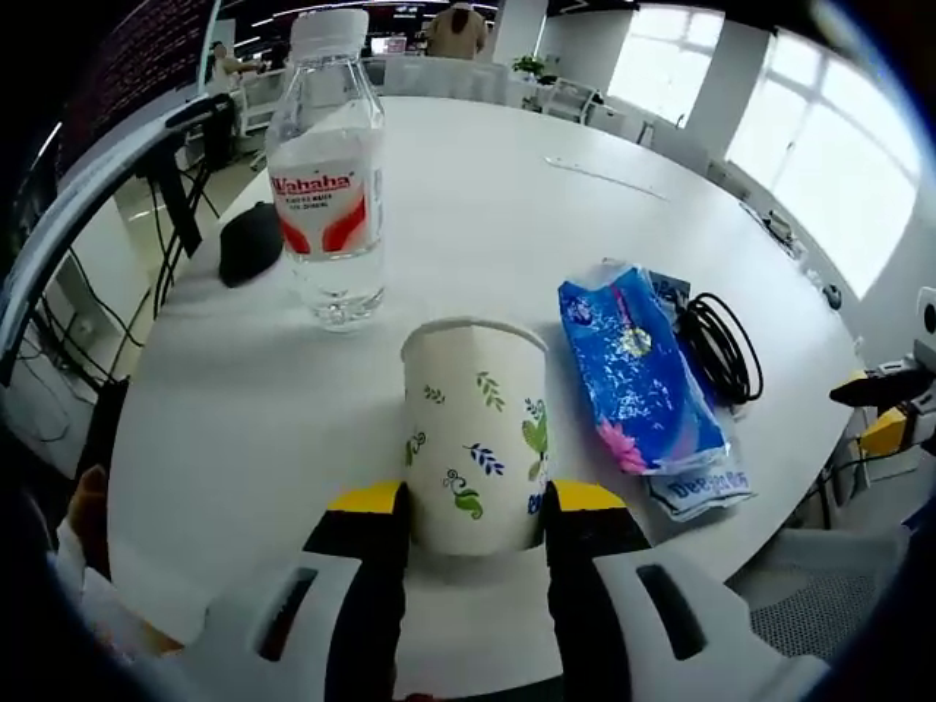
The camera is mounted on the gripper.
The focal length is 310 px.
Operator: Can I get the width of the white paper cup at (476, 372)?
a: 0.28 m
b: 0.16 m
c: 0.09 m
d: 0.05 m
Robot: d: 0.05 m
Operator: Which is nearest the camera out of the black mouse at (252, 240) and the white paper cup at (476, 372)?
a: the white paper cup
b: the black mouse
Robot: a: the white paper cup
